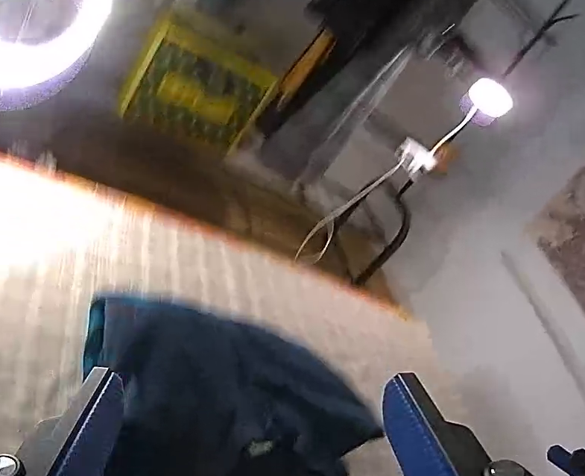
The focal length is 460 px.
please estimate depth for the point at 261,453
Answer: I'd estimate 0.380 m.
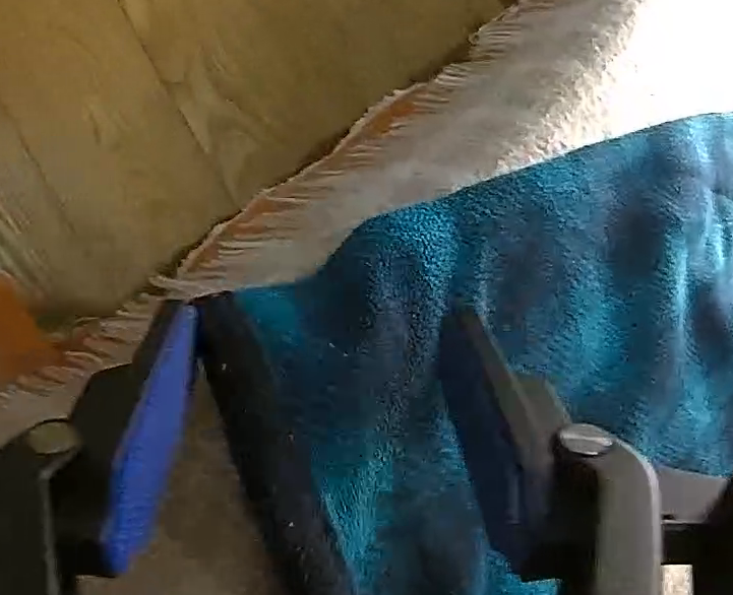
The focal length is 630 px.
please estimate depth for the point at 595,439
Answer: I'd estimate 0.083 m.
